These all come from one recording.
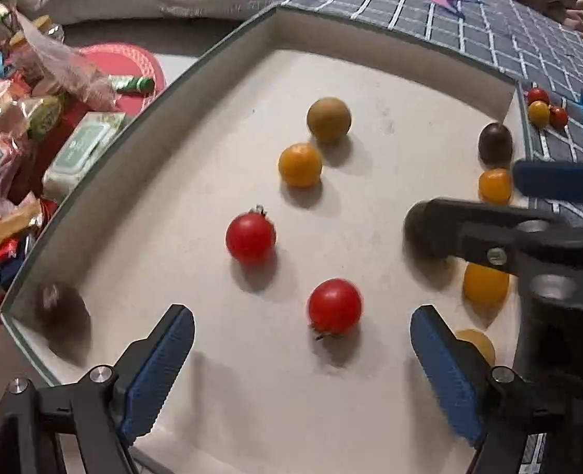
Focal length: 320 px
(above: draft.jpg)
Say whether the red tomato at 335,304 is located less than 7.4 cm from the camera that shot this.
no
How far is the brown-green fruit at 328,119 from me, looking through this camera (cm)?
about 16.3 cm
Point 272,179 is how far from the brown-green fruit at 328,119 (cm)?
about 4.4 cm
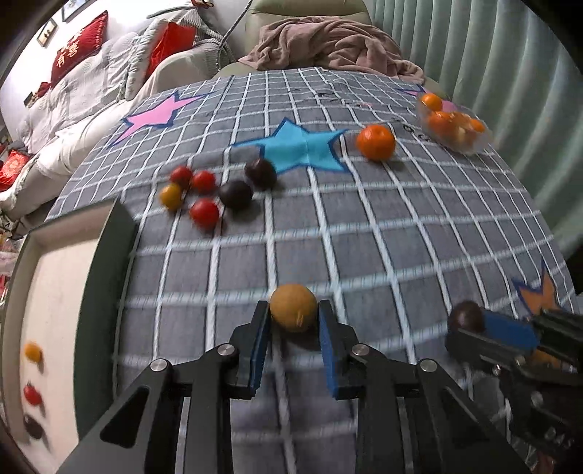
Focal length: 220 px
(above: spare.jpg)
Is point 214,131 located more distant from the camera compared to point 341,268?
yes
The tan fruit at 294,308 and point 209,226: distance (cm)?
about 9.6 cm
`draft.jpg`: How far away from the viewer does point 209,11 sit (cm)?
about 100.1 cm
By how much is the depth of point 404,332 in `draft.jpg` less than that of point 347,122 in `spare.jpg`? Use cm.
11.9 cm
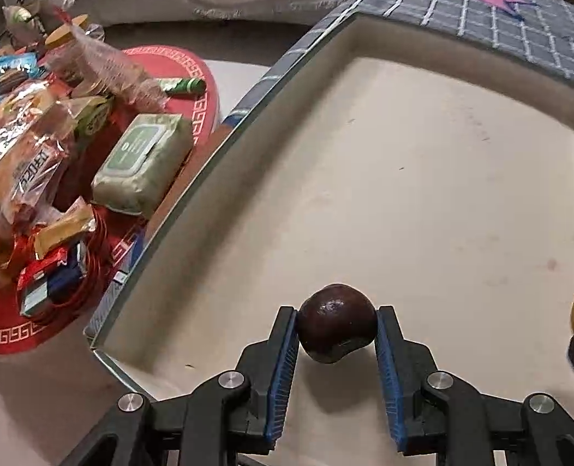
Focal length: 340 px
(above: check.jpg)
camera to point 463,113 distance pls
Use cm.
about 19.8 cm
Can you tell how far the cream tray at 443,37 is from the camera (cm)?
about 21.1 cm
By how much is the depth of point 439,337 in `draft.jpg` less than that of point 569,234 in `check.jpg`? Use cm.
5.6 cm
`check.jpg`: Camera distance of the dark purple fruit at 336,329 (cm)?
about 10.8 cm
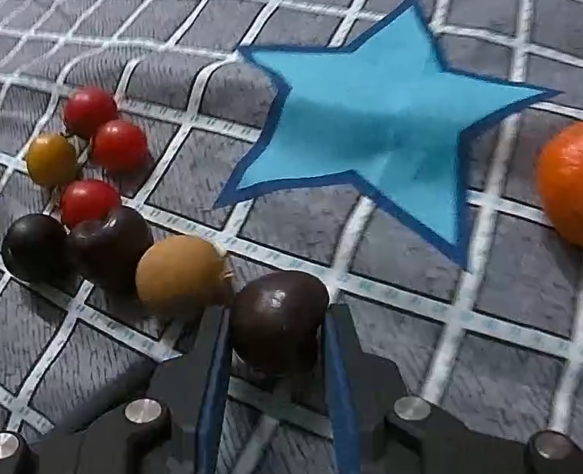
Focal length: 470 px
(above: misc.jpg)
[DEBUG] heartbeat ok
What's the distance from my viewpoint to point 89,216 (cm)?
about 14.8 cm
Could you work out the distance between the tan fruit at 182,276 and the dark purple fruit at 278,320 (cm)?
about 3.1 cm
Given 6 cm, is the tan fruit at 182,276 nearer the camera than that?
no
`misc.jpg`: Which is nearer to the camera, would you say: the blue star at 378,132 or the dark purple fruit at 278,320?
the dark purple fruit
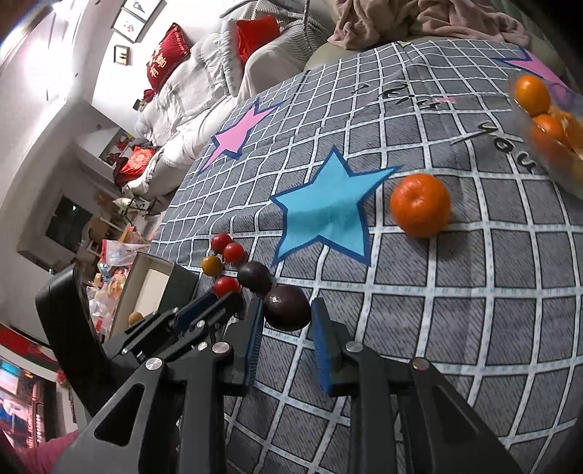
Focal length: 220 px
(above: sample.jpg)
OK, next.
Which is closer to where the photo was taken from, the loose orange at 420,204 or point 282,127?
the loose orange at 420,204
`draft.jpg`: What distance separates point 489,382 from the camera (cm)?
about 6.5 cm
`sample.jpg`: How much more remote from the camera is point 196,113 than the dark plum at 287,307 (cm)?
about 142.6 cm
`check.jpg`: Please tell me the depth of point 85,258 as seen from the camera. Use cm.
about 35.1 cm
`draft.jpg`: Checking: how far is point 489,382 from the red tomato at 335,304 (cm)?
about 6.4 cm
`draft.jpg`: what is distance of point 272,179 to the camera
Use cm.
about 16.9 cm
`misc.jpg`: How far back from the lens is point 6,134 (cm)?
about 20.3 cm
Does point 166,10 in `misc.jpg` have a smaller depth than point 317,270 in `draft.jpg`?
no
